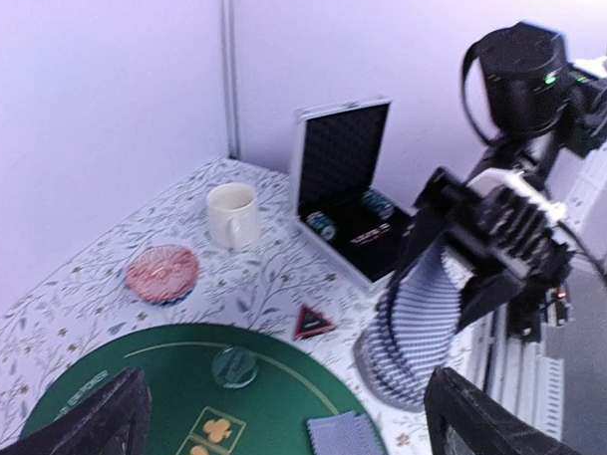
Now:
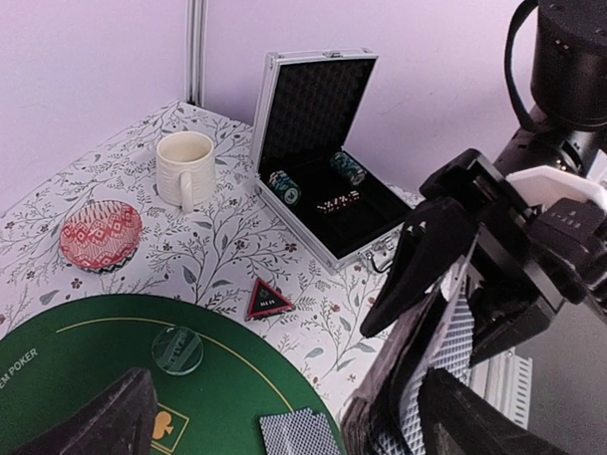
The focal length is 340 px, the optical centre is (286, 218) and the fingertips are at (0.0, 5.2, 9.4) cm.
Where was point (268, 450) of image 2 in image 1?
[316, 447]
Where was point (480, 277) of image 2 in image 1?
[473, 266]
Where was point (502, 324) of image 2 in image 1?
[481, 292]
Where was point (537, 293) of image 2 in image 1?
[502, 267]
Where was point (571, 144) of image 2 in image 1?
[525, 151]
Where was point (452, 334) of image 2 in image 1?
[438, 307]
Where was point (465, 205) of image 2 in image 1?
[437, 208]
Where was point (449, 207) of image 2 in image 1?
[422, 210]
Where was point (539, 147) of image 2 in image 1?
[501, 157]
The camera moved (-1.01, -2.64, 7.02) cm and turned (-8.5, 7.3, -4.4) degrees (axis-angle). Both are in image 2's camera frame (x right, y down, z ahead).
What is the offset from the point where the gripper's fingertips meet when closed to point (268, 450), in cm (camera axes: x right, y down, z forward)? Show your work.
In image 1: (316, 447)
Lens distortion: large, but it mostly cancels out here
Without the rotation = (316, 447) rotated by (8.5, -7.3, 4.4) degrees = (258, 380)
Disparity in y = 380 - 450 = -70 px
Pixels from centre = 380 - 218 = 162 px
Depth = (focal length × move down - pixels from centre × move ahead) / disparity = (340 × (-2.64) - 162 × 7.02) / (-70) = (-897.6 - 1137.24) / (-70) = -2034.84 / (-70) = 29.1 cm
Right of the camera ≈ -1.8 cm
Down from the camera ≈ 23.6 cm
From the fingertips = (right, down, depth) - fingertips = (-1.8, 23.6, 29.1) - (0.0, 5.2, 9.4) = (-1.8, 18.4, 19.7) cm
Between the fingers? no
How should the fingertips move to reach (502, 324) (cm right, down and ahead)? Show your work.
In image 1: (481, 292)
Lens distortion: too large to triangulate
Depth by eye ≈ 13.7 cm
Right of the camera ≈ 10.5 cm
Down from the camera ≈ 5.1 cm
From the fingertips = (right, down, depth) - fingertips = (10.5, 5.1, 13.7) - (0.0, 5.2, 9.4) = (10.5, -0.1, 4.3) cm
Between the fingers? no
